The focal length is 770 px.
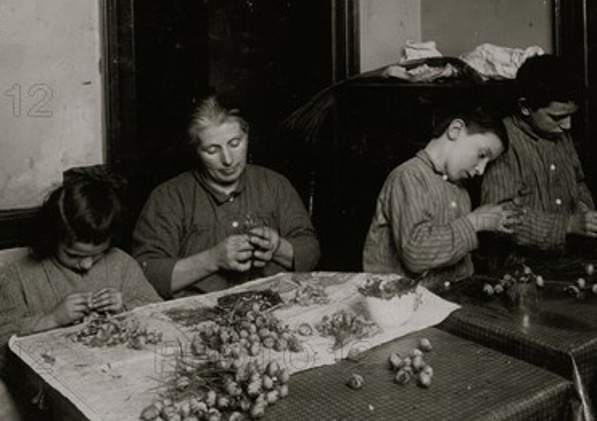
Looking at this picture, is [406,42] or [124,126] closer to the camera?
[124,126]

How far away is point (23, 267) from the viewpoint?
8.39 ft

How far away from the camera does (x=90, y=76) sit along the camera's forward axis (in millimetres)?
3238

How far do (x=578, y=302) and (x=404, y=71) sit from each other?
1643 millimetres

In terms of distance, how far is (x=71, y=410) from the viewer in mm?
1710

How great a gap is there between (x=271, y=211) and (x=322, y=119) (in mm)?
863

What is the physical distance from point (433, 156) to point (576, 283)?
2.41 feet

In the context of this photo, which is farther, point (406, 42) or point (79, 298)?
point (406, 42)

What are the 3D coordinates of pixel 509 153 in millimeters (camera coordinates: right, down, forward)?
(927, -251, 3379)

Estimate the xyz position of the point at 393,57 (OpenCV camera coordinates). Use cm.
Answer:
(53, -86, 430)

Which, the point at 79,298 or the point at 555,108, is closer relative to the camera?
the point at 79,298

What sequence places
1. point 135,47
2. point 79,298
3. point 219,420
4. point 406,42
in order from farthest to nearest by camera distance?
point 406,42 → point 135,47 → point 79,298 → point 219,420

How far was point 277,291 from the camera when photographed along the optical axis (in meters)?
2.46

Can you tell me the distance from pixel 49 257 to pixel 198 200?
685 millimetres

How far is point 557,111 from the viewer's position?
3.25 m

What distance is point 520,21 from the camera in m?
3.74

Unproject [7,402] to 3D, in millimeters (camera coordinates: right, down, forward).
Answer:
(-810, 533, 2207)

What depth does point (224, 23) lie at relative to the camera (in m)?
3.87

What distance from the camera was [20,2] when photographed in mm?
3009

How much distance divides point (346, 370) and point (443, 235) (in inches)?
37.7

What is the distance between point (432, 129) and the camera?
342cm

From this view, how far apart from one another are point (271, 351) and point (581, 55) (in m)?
2.26

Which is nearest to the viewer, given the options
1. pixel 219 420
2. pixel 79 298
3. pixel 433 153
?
pixel 219 420
